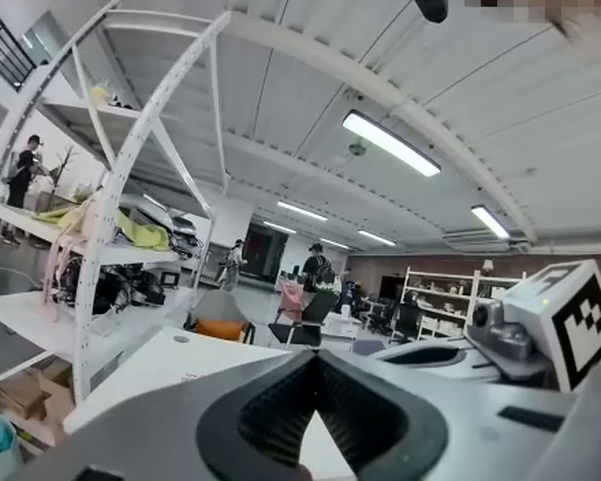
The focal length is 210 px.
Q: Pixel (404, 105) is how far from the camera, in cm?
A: 152.3 cm
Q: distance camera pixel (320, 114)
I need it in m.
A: 2.154 m
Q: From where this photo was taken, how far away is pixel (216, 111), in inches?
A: 40.8 in
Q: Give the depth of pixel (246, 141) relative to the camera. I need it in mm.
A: 3017 mm
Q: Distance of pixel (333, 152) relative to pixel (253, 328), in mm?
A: 2510 mm
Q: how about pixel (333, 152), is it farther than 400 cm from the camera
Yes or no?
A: no
